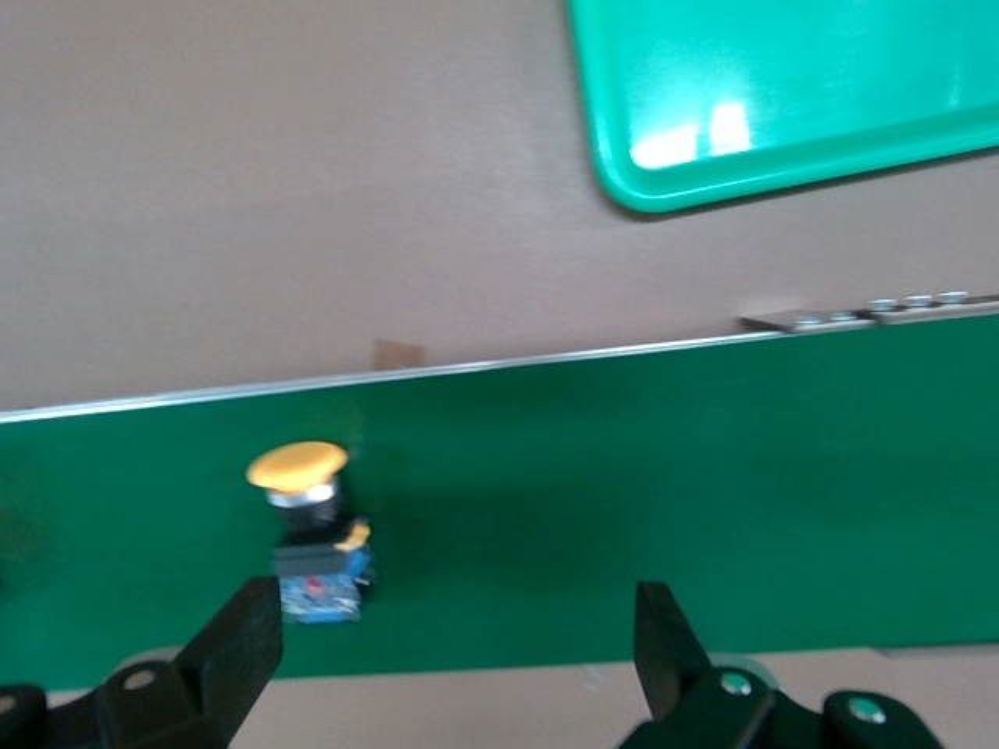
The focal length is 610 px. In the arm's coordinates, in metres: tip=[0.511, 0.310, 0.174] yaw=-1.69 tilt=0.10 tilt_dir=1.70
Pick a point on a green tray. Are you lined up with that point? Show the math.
Green tray: at (720, 100)
Going straight down, the gripper lands at: (502, 472)
Gap right in the image: about 0.108 m
Gap up in the image: about 0.176 m
Image right, in the arm's axes = (cos(yaw), sin(yaw)) = (cos(-1.69), sin(-1.69)) = (-0.119, -0.993)
Image up, in the arm's axes = (-sin(yaw), cos(yaw)) = (0.993, -0.119)
Move = gap right * image right + gap up * image up = 0.108 * (-0.119, -0.993) + 0.176 * (0.993, -0.119) = (0.162, -0.128) m
Target = tip + move = (0.511, 0.310) + (0.162, -0.128) = (0.673, 0.182) m
Distance to move = sqrt(0.162^2 + (-0.128)^2) = 0.206 m
Lined up (within 0.02 m)? 0.206 >= 0.02, so no
